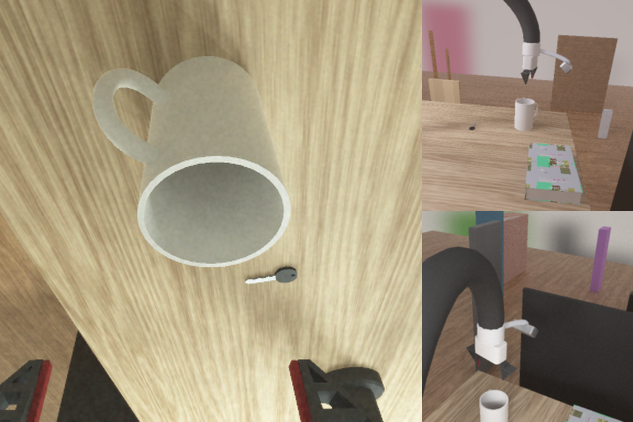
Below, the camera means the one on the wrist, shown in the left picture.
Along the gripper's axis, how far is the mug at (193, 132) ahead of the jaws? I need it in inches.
3.7

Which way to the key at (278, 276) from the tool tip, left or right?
right

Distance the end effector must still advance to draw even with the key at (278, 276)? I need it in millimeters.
180

